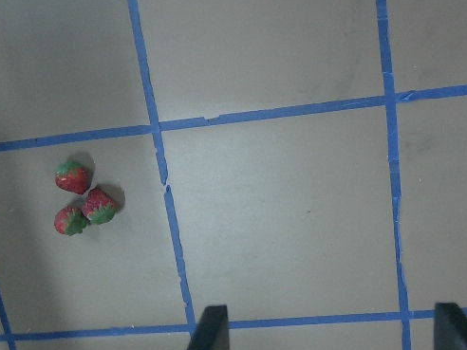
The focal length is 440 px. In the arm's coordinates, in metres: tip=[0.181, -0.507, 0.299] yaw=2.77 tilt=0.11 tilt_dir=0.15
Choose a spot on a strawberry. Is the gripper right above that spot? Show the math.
Strawberry: at (72, 177)
Where the gripper would land: (338, 174)
Gap right in the image: about -0.276 m
Gap up in the image: about 0.002 m
Image right, in the arm's axes = (cos(yaw), sin(yaw)) = (cos(2.77), sin(2.77)) = (-0.932, 0.363)
Image up, in the arm's axes = (-sin(yaw), cos(yaw)) = (-0.363, -0.932)
Move = gap right * image right + gap up * image up = -0.276 * (-0.932, 0.363) + 0.002 * (-0.363, -0.932) = (0.257, -0.102) m
New position = tip + move = (0.181, -0.507) + (0.257, -0.102) = (0.438, -0.609) m
Distance to move = sqrt(0.257^2 + (-0.102)^2) = 0.277 m
Lined up (within 0.02 m)? 0.277 >= 0.02, so no
